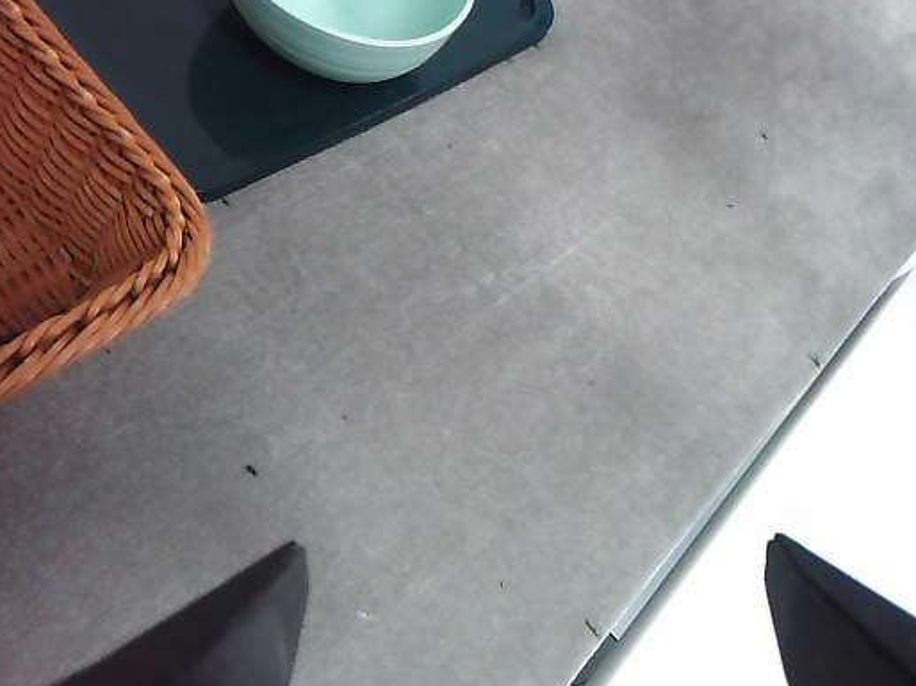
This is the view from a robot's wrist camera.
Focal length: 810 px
how far to the basket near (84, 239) from the fingertips
Round it. Tell me briefly.
Estimated at 0.26 meters.
Where is the tray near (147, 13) vertically relative to where my hand is pointing, in the wrist camera image? Round it. Tell me briefly.
That's 0.09 meters up, gripper frame.
How far away along the pointing direction is the tray from the gripper fingertips? Round it. Tell me briefly.
Around 0.30 meters to go.
